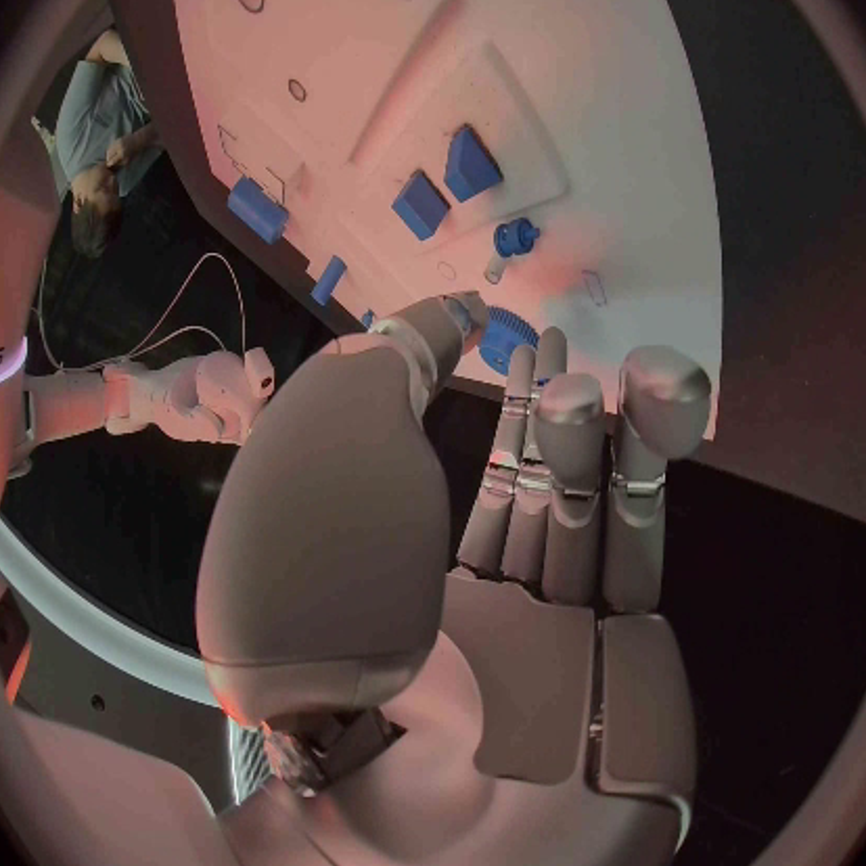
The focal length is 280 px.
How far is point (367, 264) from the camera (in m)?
0.226
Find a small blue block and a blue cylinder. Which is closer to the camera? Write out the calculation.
Small blue block: pixel (419, 203), depth ~ 11.7 cm
Blue cylinder: pixel (335, 266), depth ~ 22.9 cm
Compare the depths: 11.7 < 22.9
Answer: small blue block
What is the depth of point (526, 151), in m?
0.083
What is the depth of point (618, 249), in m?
0.099
